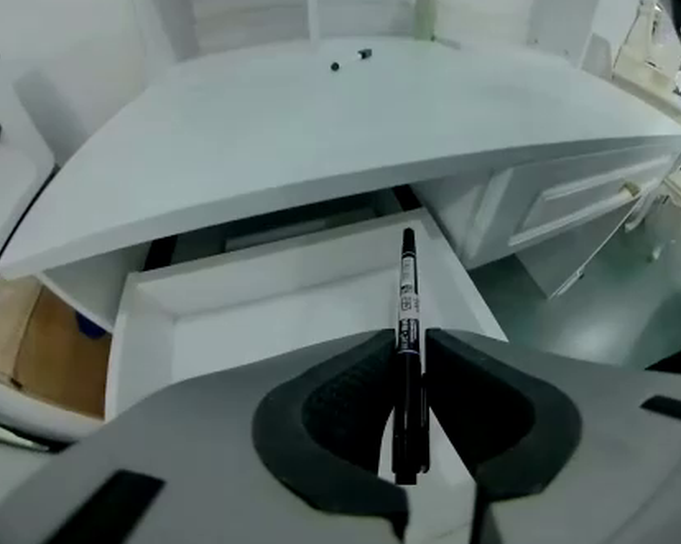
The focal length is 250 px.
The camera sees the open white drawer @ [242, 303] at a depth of 0.220 m.
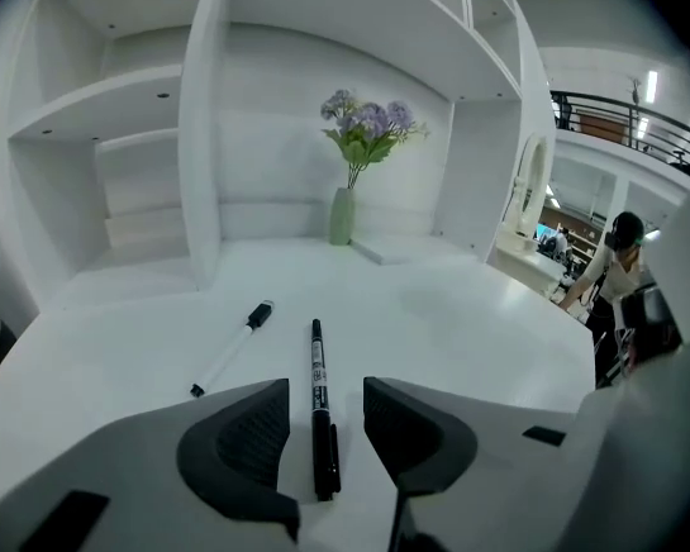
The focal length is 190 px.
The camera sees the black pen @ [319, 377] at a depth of 0.128 m.
